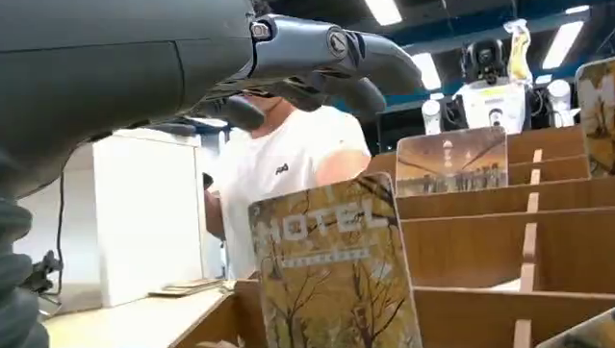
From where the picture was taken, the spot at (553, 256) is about 133 mm away.
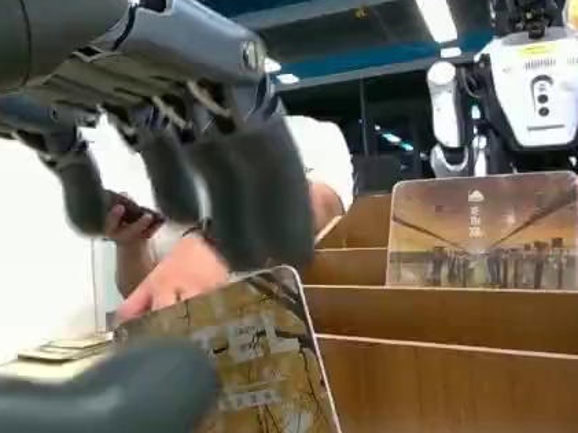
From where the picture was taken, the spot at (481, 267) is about 167 mm away.
